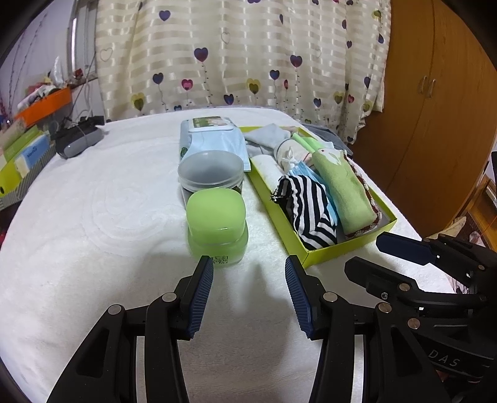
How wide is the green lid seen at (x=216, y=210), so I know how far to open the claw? 45mm
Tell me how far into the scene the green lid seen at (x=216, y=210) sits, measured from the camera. 147mm
